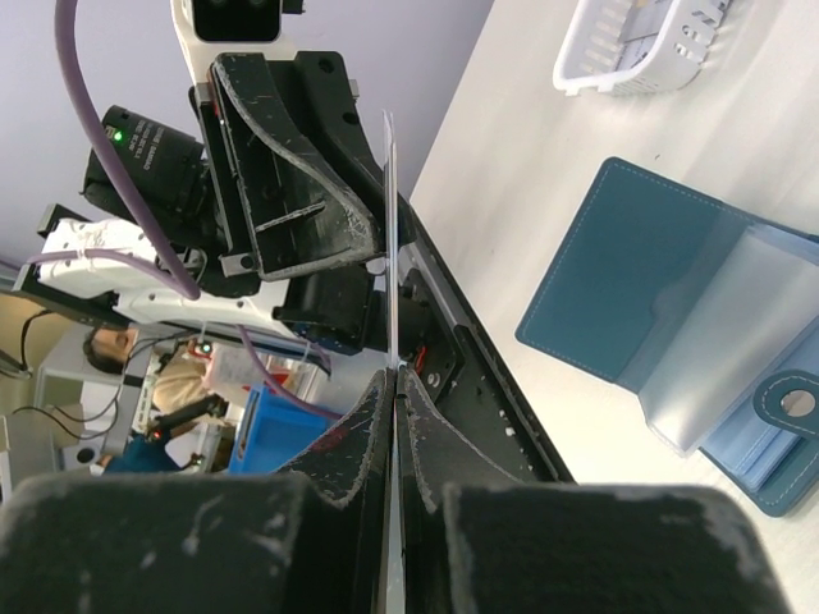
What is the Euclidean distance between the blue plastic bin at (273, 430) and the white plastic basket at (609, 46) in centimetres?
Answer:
64.5 cm
